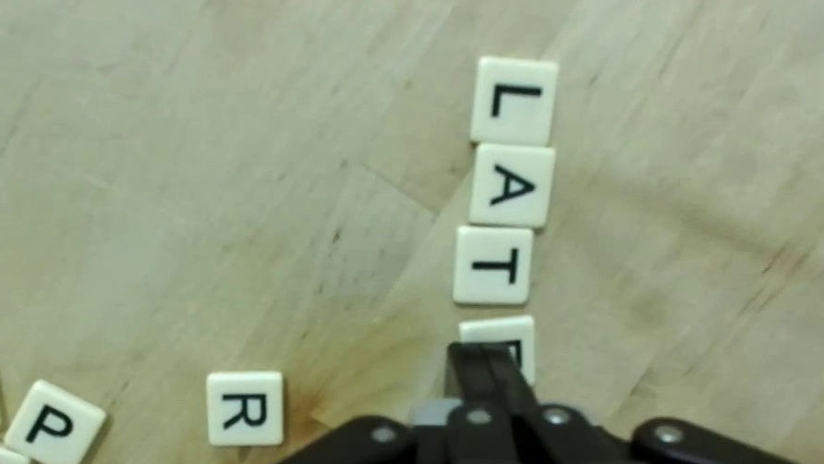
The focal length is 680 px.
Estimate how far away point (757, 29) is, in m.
0.159
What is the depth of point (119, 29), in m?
0.150
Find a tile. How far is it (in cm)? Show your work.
Location: (57, 421)
Opposite edges: (19, 410), (90, 446)
Apparent size = √((90 - 19)² + (446 - 410)²) = 80 px
True size ≈ 1.9 cm
Depth = focal length × true size / apparent size = 680 × 1.9 / 80 = 16.1 cm
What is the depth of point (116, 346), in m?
0.167
